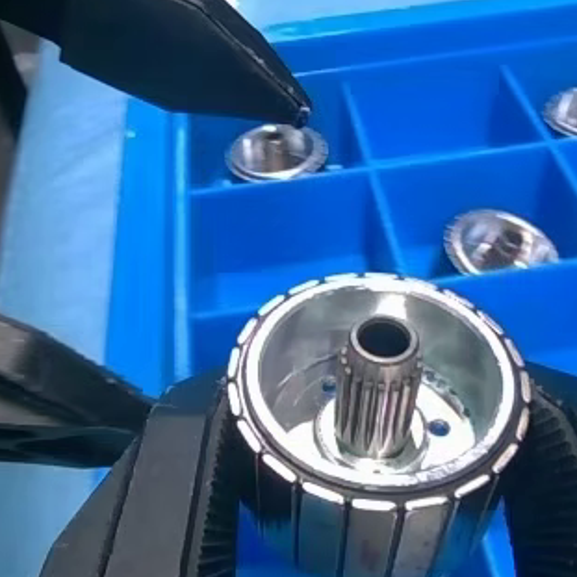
Let me know the depth of the metal roller seen at (379,396).
[A] 4.4 cm
[B] 14.4 cm
[C] 8.0 cm
[D] 26.0 cm
[C]
Range to the blue tray seen at (459,117)?
[A] 13.2 cm
[B] 26.4 cm
[B]
Could you tell me the width of the metal roller seen at (379,396)?
[A] 1.9 cm
[B] 3.2 cm
[C] 1.2 cm
[B]
